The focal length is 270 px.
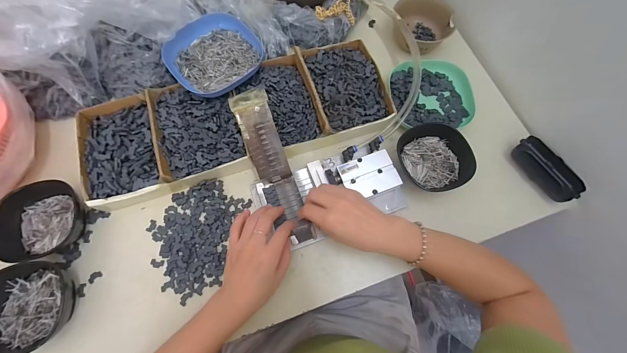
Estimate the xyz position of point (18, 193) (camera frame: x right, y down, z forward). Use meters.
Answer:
(-0.420, 0.024, 0.390)

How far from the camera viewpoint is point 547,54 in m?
0.421

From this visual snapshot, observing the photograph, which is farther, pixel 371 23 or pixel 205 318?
pixel 371 23

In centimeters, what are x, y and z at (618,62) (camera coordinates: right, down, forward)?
(34.3, -12.8, 30.9)

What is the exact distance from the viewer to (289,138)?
0.437 meters

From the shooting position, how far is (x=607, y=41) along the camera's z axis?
0.327 meters

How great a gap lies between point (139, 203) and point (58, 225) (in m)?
0.104

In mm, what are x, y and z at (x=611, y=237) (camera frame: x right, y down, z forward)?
(390, 79, 358)

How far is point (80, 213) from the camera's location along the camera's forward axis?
0.379m

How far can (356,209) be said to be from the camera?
1.090 ft

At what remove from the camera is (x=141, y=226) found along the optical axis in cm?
41.3

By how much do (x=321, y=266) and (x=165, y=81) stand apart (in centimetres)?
39.2

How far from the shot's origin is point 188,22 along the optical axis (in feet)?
1.482

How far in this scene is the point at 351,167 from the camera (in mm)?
414

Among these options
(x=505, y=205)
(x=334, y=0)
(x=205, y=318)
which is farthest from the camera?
(x=334, y=0)

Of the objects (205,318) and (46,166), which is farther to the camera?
(46,166)

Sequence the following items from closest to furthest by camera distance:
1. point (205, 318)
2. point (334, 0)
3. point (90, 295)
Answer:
point (205, 318) < point (90, 295) < point (334, 0)

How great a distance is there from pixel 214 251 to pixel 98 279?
167mm

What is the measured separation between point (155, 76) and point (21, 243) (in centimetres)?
30.6

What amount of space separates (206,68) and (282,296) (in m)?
0.375

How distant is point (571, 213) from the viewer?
432 mm

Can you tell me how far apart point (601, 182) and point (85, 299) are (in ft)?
2.365
